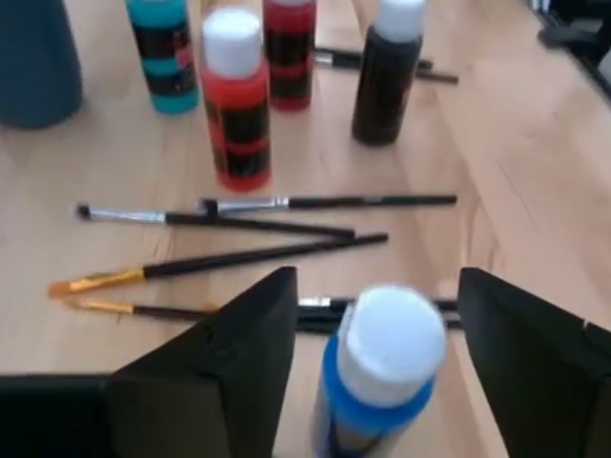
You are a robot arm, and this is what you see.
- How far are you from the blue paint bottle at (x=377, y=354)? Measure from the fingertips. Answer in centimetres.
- The separation between the fingertips and the blue paint bottle at (x=377, y=354) measures 1.5 cm.
